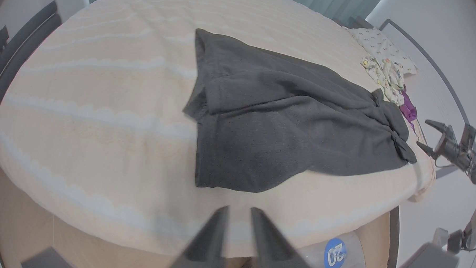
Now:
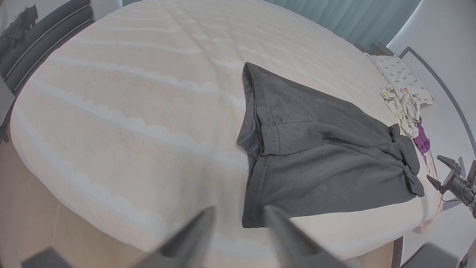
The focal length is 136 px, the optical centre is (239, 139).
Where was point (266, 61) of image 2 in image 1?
[224, 31]
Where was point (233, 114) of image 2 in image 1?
[180, 84]
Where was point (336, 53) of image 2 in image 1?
[310, 24]
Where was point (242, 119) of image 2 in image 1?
[191, 87]
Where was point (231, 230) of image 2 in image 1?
[180, 210]
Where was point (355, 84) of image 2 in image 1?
[330, 52]
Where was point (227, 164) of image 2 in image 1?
[171, 135]
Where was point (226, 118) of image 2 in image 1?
[172, 88]
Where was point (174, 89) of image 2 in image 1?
[123, 71]
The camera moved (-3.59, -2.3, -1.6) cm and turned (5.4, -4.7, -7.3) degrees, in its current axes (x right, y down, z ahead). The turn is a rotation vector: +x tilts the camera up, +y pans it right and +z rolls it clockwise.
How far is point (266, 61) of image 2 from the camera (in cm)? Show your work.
Same point in image 1: (224, 31)
Lens distortion: too large to triangulate
Estimated depth ≈ 23.3 cm
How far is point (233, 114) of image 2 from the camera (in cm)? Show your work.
Same point in image 1: (180, 84)
Lens distortion: too large to triangulate
Estimated depth ≈ 15.6 cm
